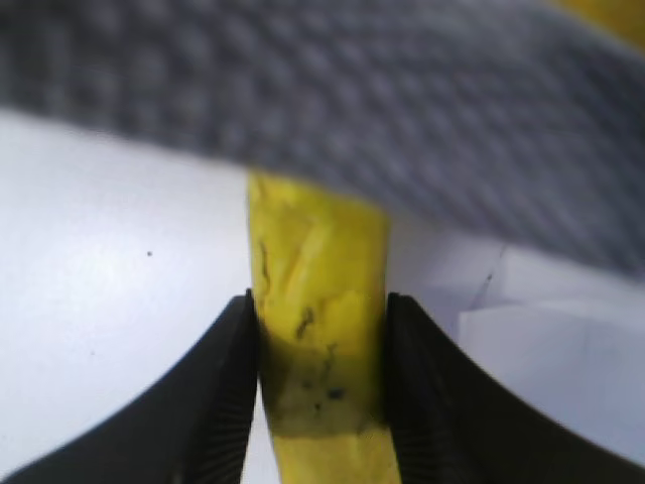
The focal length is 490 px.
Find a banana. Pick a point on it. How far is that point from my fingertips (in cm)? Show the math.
Where the fingertips would meet: pixel (319, 326), depth ≈ 12.1 cm
Banana: pixel (318, 242), depth ≈ 9.4 cm
Ahead = object depth − fingertip depth = 9.4 − 12.1 = -2.7 cm
Right of the fingertips ≈ 0.0 cm
Down from the fingertips ≈ -2.2 cm
Total distance = √(ahead² + right² + down²) = √((-2.7)² + 0.0² + (-2.2)²) = 3.5 cm
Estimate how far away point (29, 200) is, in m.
0.144
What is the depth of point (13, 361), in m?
0.160
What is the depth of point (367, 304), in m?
0.099
